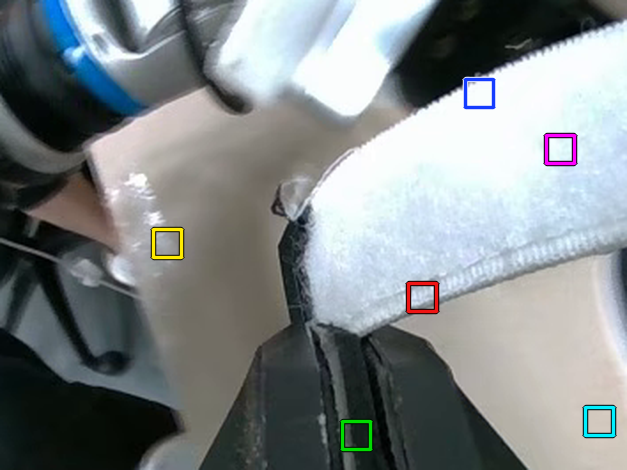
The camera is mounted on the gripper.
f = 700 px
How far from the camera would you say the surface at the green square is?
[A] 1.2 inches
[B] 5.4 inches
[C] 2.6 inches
[C] 2.6 inches
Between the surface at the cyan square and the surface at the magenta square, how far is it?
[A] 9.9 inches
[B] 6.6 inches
[B] 6.6 inches
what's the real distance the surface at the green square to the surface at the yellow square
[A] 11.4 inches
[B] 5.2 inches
[A] 11.4 inches
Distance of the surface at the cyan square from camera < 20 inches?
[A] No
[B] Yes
[B] Yes
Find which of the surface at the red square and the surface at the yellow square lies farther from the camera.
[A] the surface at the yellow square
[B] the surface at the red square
[A] the surface at the yellow square
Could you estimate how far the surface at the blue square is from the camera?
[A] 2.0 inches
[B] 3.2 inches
[B] 3.2 inches
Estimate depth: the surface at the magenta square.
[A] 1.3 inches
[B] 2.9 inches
[B] 2.9 inches
